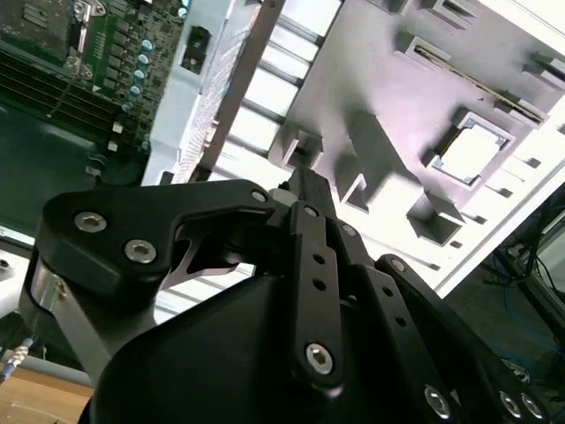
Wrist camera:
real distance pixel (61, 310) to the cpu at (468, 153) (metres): 0.35
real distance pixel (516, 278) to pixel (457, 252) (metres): 0.85
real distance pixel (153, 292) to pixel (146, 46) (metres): 0.28
